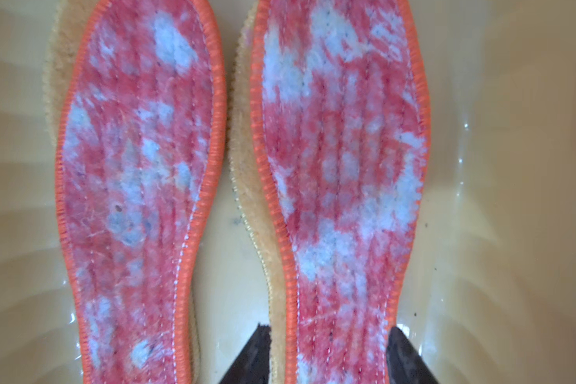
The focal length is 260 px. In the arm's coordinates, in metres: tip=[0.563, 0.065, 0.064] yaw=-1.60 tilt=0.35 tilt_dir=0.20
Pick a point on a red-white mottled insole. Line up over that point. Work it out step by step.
Red-white mottled insole: pixel (338, 80)
Spot straight below the gripper: (331, 302)
Error right in the image: about 0.002 m
Error up in the image: about 0.088 m
Image right, in the arm's axes = (cos(yaw), sin(yaw)) = (cos(-1.60), sin(-1.60)) = (-0.029, -1.000)
Image up, in the arm's axes = (-sin(yaw), cos(yaw)) = (1.000, -0.029)
Move = error right * image right + error up * image up = 0.002 * (-0.029, -1.000) + 0.088 * (1.000, -0.029) = (0.088, -0.005) m
Target = tip + move = (0.563, 0.065) + (0.088, -0.005) = (0.651, 0.060) m
Length of the move = sqrt(0.088^2 + (-0.005)^2) = 0.088 m
Lined up before moving (within 0.02 m)? 0.088 >= 0.02, so no
